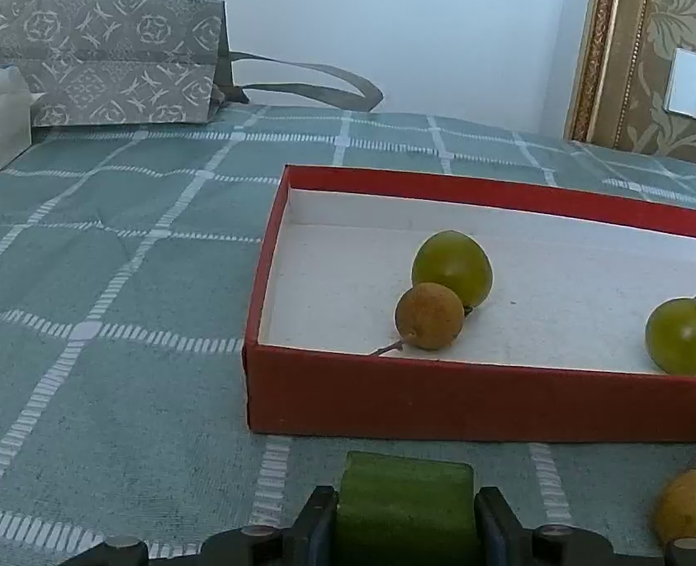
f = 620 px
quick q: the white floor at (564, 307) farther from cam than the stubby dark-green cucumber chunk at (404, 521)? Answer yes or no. yes
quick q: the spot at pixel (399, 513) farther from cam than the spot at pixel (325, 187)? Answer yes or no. no
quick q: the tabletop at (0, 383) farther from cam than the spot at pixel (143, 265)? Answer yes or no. no
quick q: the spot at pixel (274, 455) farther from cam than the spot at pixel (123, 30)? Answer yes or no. no
